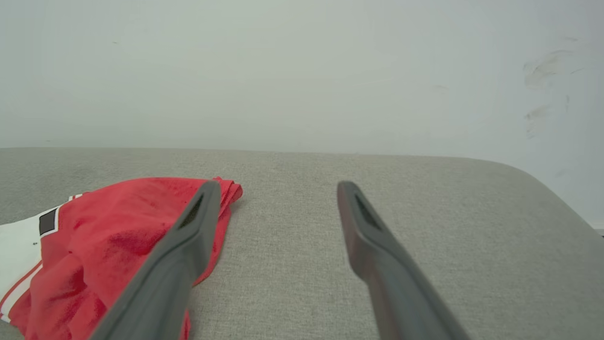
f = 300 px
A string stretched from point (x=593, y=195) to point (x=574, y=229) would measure 50.2 cm.
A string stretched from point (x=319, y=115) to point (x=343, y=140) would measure 8.0 cm.
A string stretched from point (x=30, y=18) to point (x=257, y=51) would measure 47.5 cm.
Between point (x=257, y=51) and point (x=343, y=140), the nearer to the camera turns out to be point (x=257, y=51).
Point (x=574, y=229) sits 36.5 cm from the camera.
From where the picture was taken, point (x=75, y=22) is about 53.7 cm away.
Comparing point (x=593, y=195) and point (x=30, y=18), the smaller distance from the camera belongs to point (x=30, y=18).
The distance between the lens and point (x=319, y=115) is 62.8 cm.
